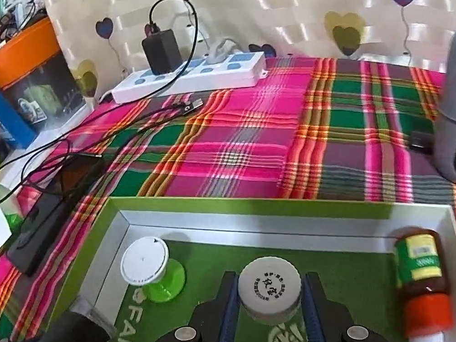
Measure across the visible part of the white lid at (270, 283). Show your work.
Physical size ~ 2.9 cm
Edges: (263, 323), (275, 256)
Size in pixels = sqrt((275 - 263)**2 + (323 - 256)**2) = 68 px
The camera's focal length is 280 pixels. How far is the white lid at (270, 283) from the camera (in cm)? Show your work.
Distance from the camera = focal length * physical size / size in pixels = 280 * 2.9 / 68 = 11.9 cm
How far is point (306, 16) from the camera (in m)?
0.339
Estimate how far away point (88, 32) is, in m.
0.351
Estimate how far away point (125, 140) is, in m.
0.311
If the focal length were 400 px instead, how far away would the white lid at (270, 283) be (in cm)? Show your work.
Distance from the camera = focal length * physical size / size in pixels = 400 * 2.9 / 68 = 17.1 cm
